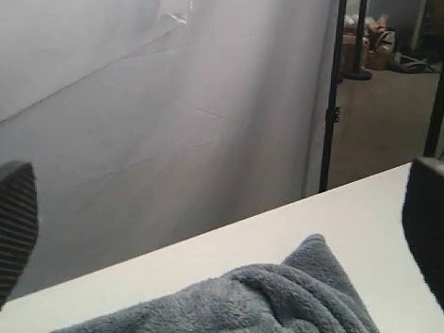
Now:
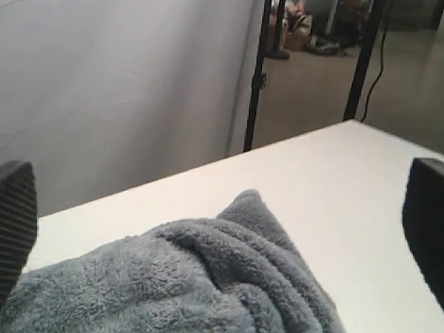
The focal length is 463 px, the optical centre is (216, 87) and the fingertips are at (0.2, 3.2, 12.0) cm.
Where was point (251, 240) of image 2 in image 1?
[308, 283]
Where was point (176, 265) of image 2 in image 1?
[246, 303]
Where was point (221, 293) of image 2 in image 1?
[281, 327]
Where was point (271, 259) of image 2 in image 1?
[325, 300]
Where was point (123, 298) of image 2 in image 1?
[207, 327]
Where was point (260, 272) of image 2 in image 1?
[313, 311]
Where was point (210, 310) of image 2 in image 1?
out of view
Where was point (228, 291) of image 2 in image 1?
[287, 325]
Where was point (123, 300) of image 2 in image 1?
[207, 328]
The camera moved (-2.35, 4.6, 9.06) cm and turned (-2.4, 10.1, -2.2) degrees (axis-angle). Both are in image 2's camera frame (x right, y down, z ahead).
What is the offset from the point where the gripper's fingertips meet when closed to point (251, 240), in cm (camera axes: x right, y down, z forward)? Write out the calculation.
Match in image 1: (308, 283)
Lens distortion: small
With the camera's turn undone = (308, 283) rotated by (2.4, -10.1, 2.2) degrees = (217, 259)
Disparity in x = 217 - 251 = -34 px
Pixels from centre = 217 - 216 = 1 px
Depth = (focal length * move right - pixels from centre * move ahead) / disparity = (463 * (-2.35) - 1 * 9.06) / (-34) = (-1088.05 - 9.06) / (-34) = -1097.11 / (-34) = 32.3 cm
Right of the camera = (x - centre x) * depth / focal length = (251 - 216) * 32.3 / 463 = 2.4 cm
Down from the camera = (y - centre y) * depth / focal length = (240 - 87) * 32.3 / 463 = 10.7 cm
Offset = (right, down, depth) - fingertips = (2.4, 10.7, 32.3) - (0.2, 3.2, 12.0) = (2.2, 7.5, 20.3) cm
Between the fingers? no
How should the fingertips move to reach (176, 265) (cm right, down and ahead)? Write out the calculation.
Match in image 1: (246, 303)
Lens distortion: small
With the camera's turn undone = (246, 303) rotated by (2.4, -10.1, 2.2) degrees = (156, 280)
Disparity in x = 156 - 176 = -20 px
Pixels from centre = 156 - 216 = -60 px
Depth = (focal length * move right - pixels from centre * move ahead) / disparity = (463 * (-2.35) - (-60) * 9.06) / (-20) = (-1088.05 - (-543.6)) / (-20) = -544.45 / (-20) = 27.2 cm
Right of the camera = (x - centre x) * depth / focal length = (176 - 216) * 27.2 / 463 = -2.3 cm
Down from the camera = (y - centre y) * depth / focal length = (265 - 87) * 27.2 / 463 = 10.5 cm
Offset = (right, down, depth) - fingertips = (-2.3, 10.5, 27.2) - (0.2, 3.2, 12.0) = (-2.5, 7.3, 15.2) cm
Between the fingers? no
